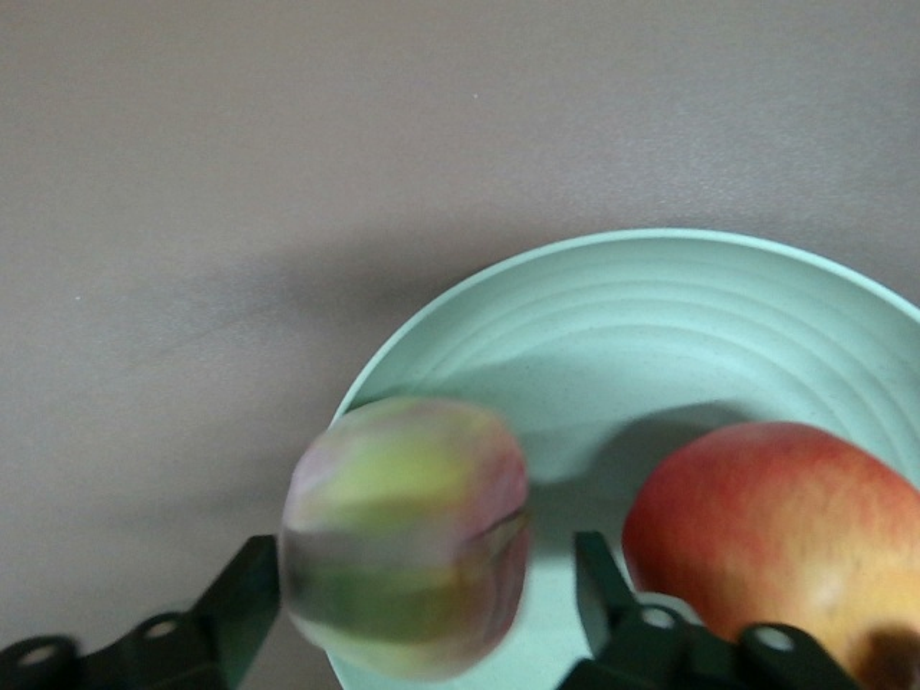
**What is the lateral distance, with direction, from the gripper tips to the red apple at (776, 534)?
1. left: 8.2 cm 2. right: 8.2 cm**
2.

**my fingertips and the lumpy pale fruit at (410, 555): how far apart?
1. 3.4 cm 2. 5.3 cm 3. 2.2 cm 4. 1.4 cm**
1.

